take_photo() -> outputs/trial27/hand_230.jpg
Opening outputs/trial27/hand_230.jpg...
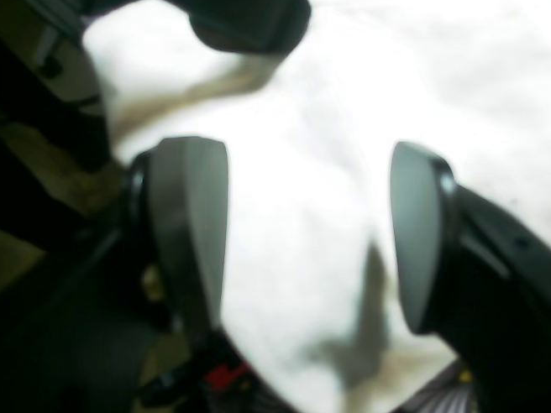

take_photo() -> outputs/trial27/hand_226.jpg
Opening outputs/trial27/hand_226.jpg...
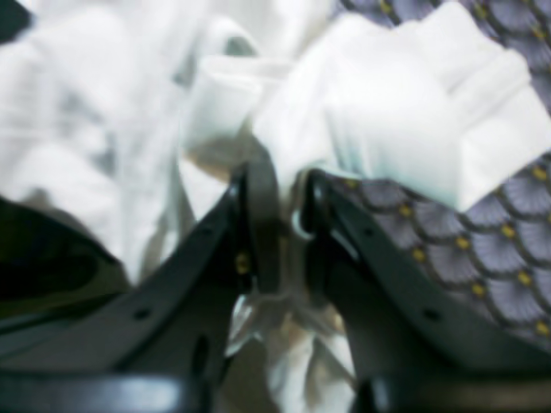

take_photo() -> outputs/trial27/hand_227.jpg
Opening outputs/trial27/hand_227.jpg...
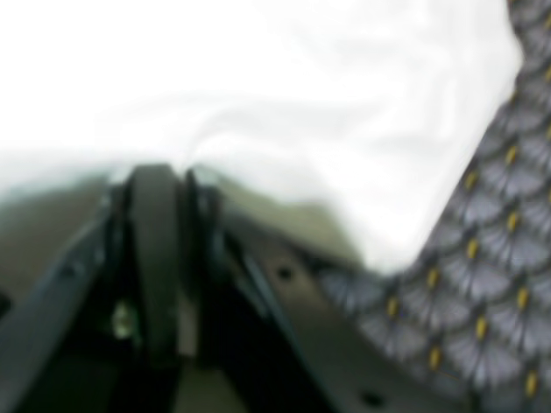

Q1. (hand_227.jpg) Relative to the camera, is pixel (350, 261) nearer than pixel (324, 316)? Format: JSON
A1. {"answer": false}

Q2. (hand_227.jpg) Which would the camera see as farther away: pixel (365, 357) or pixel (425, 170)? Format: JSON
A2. {"answer": "pixel (425, 170)"}

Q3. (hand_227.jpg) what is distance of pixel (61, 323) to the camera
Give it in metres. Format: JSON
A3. {"answer_m": 0.065}

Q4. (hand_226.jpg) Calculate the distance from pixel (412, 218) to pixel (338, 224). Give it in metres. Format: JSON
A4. {"answer_m": 0.124}

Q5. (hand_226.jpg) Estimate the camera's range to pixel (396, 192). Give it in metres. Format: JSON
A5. {"answer_m": 0.195}

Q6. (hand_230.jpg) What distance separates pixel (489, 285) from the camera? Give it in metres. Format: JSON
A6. {"answer_m": 0.074}

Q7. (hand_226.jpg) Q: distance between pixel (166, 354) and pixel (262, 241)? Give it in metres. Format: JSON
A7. {"answer_m": 0.047}

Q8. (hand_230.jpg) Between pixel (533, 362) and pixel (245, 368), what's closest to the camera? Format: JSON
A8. {"answer": "pixel (533, 362)"}

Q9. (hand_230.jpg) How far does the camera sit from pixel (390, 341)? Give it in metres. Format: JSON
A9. {"answer_m": 0.135}

